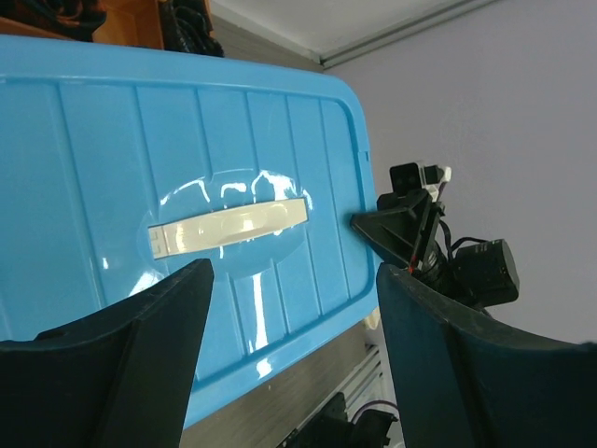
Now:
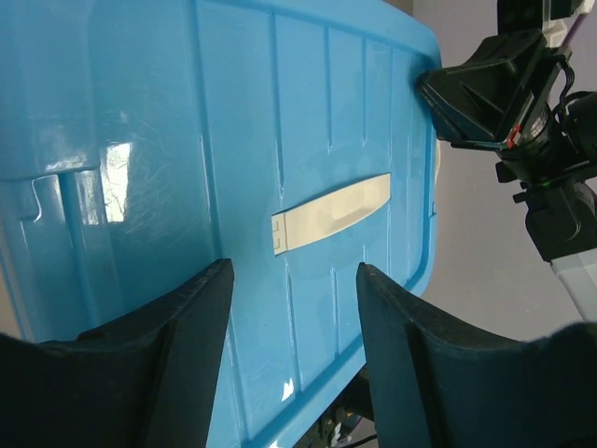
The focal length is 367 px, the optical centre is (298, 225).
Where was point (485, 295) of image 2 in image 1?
hidden
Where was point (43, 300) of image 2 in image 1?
out of view
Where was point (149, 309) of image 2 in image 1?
on the gripper
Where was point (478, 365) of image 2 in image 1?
on the gripper
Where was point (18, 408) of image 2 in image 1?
on the gripper
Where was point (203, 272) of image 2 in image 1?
on the gripper
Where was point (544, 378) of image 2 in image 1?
on the gripper
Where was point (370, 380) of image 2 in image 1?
on the gripper
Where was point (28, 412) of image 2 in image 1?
on the gripper
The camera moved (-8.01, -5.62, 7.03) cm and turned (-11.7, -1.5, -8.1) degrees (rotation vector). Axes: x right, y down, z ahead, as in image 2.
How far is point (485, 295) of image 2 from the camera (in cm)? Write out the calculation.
Same point in image 1: hidden, so can't triangulate
Depth ≈ 79.9 cm
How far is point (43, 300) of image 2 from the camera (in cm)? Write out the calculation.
Same point in image 1: out of view, so can't triangulate
Depth ≈ 9.4 cm
